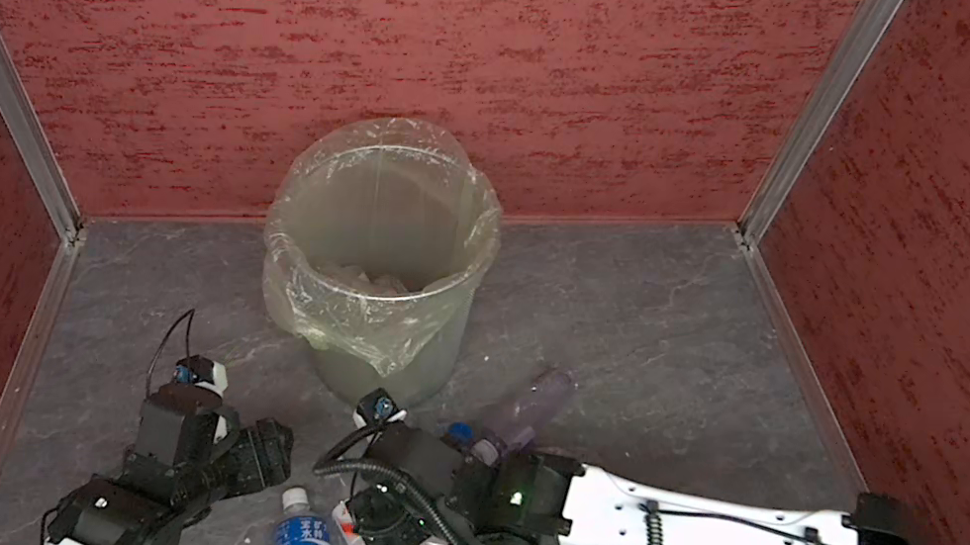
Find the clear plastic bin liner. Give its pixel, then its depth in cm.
(376, 226), 102.4 cm
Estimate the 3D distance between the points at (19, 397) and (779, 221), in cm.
125.3
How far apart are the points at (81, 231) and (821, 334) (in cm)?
122.3
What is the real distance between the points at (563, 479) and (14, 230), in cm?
94.4
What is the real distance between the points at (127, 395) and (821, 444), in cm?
97.3
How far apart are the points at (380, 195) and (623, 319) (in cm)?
43.9
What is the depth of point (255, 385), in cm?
104.2
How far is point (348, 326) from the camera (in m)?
0.793
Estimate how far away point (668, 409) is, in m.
1.014
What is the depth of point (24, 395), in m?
1.053
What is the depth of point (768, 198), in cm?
119.4
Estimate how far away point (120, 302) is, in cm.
113.4
